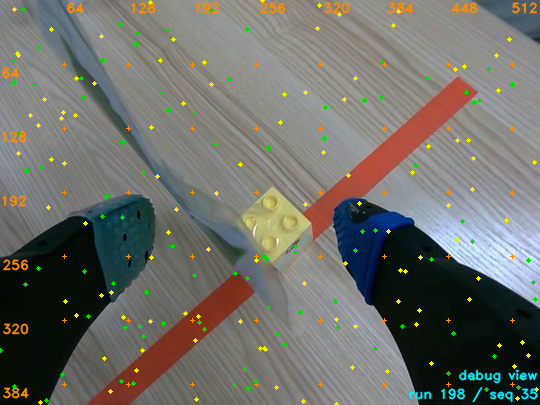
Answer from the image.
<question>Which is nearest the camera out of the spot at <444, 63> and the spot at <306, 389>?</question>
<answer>The spot at <306, 389> sits closer.</answer>
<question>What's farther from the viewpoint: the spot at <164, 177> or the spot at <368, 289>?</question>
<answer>Probably the spot at <164, 177>.</answer>
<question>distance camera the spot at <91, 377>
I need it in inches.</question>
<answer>Somewhere near 9.3 inches.</answer>
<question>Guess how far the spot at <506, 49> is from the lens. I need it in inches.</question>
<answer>The spot at <506, 49> sits about 10.4 inches away.</answer>
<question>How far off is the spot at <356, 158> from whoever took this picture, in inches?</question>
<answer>Around 10.0 inches.</answer>
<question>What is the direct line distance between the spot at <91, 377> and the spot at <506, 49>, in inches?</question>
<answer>Around 16.1 inches.</answer>
